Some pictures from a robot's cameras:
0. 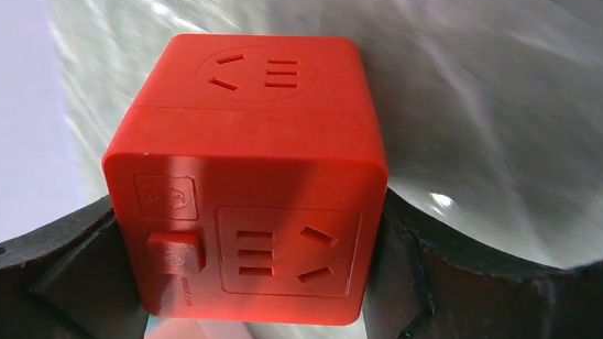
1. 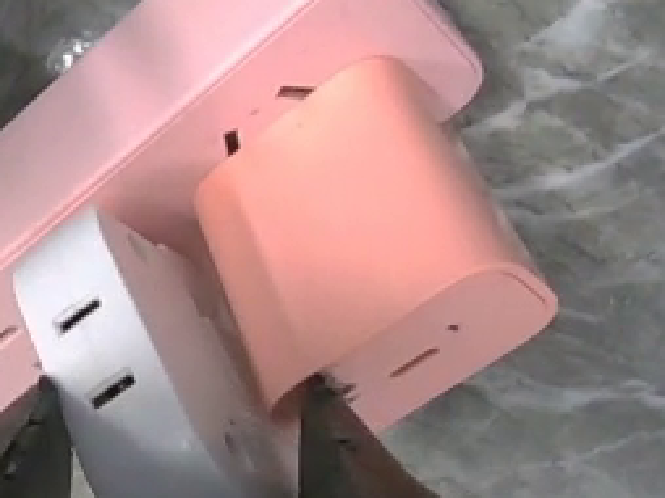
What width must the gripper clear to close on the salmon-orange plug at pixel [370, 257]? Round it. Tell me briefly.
4cm wide.
